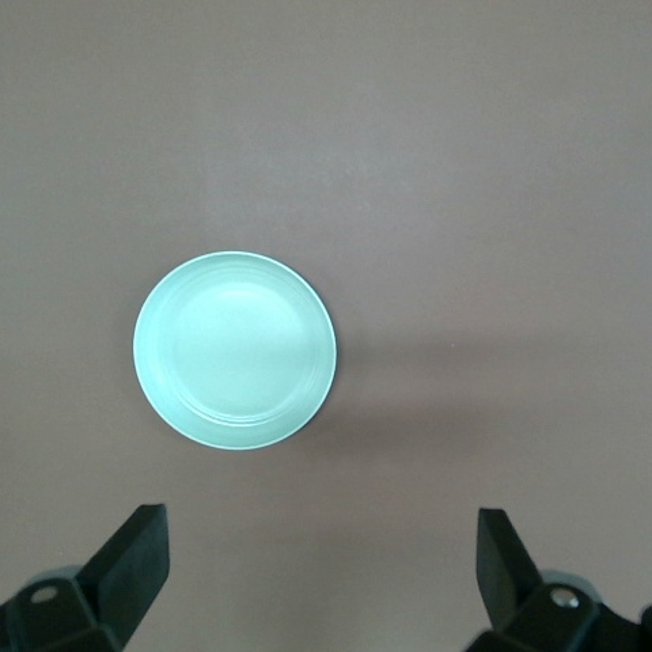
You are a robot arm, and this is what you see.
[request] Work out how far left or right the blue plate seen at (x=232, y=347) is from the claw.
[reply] It's 11.6 centimeters to the left.
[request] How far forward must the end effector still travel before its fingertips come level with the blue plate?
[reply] About 37.2 centimeters, forward only.
